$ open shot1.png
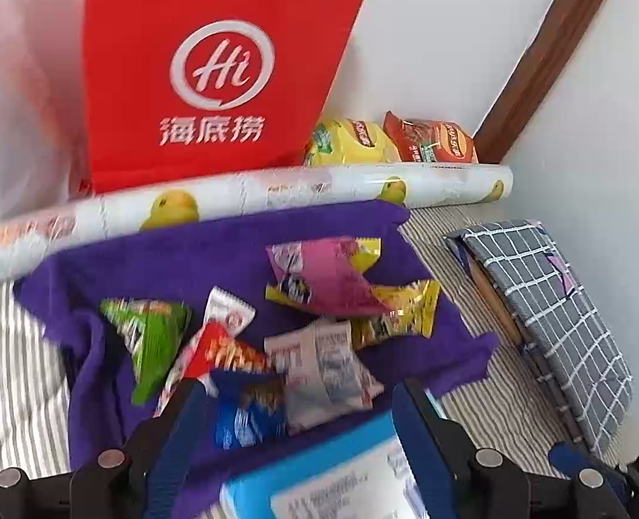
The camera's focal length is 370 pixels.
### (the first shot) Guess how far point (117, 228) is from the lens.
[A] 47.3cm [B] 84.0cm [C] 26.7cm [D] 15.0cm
C

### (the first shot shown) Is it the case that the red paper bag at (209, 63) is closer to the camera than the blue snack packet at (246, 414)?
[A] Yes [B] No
B

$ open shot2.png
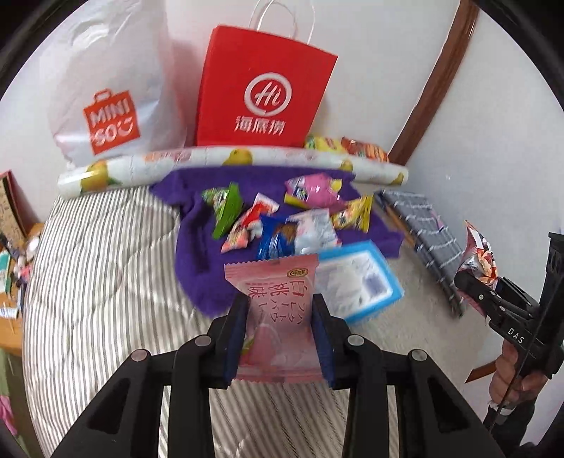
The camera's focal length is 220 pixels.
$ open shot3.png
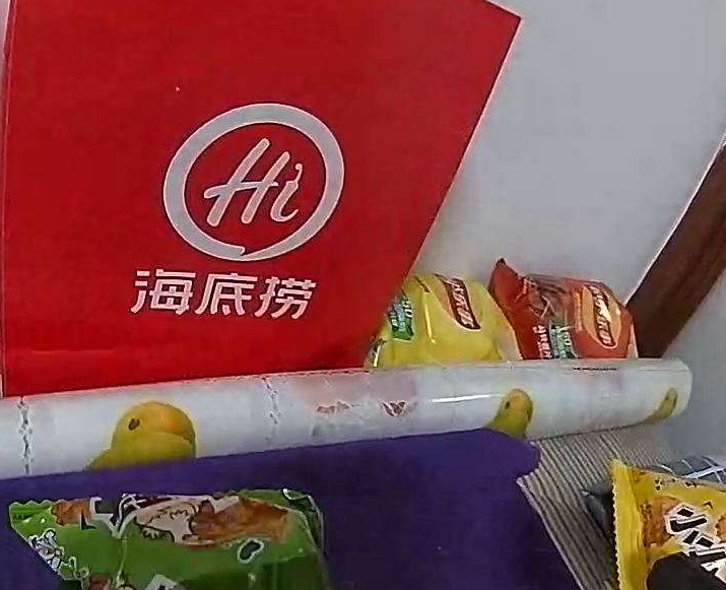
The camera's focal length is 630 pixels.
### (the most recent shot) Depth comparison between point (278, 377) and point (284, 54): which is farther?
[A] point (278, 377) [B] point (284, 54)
A

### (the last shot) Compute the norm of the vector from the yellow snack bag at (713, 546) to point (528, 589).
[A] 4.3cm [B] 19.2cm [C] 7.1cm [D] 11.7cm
B

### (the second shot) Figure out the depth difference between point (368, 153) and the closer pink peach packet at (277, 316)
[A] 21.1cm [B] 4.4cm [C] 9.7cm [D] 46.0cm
D

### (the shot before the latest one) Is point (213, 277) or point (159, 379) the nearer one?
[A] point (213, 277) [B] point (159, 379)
B

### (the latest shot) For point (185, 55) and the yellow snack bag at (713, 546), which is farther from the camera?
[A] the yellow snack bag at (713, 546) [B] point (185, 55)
B

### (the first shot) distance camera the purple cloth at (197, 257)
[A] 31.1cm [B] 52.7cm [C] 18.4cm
A

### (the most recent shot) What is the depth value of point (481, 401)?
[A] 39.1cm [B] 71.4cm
A

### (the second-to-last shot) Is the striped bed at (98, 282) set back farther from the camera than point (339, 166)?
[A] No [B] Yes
A

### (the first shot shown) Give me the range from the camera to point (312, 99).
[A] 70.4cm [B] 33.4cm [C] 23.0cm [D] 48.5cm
B

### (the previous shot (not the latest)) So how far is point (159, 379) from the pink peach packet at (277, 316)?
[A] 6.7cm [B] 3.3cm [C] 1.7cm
A

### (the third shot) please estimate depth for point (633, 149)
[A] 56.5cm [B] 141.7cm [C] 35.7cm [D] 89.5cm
A

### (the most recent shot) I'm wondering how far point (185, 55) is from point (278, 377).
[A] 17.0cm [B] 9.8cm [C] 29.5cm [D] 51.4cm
A

